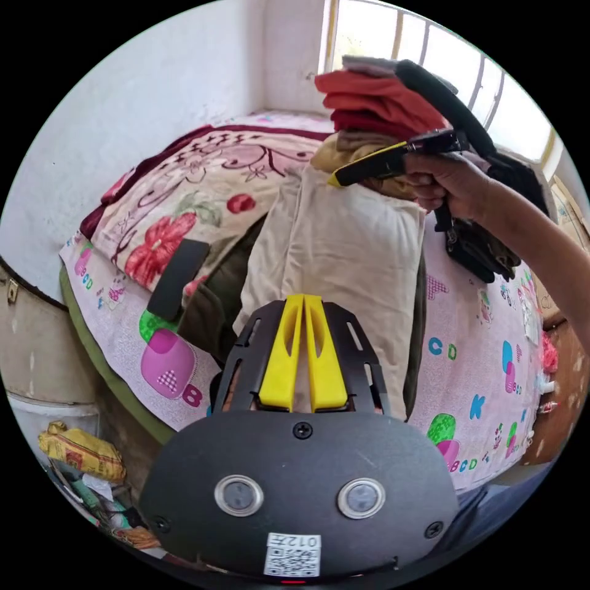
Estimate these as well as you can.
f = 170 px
How far is pixel [225, 241] from me, looking through this camera, in centimeters? Leave out the unit. 26.9
How far is pixel [280, 391] from me, looking through this camera, in centimeters? Leave out the unit. 6.4
How far is pixel [404, 282] from me, looking through this camera, in centimeters? Leave out the unit. 14.8
How far is pixel [231, 369] from me, looking through this camera, in centimeters? Leave out the unit. 7.2
How far is pixel [158, 379] from me, looking through this camera, in centimeters? Leave out the unit. 19.2
How far is pixel [226, 207] from me, looking through this camera, in centimeters? Leave out the unit. 30.5
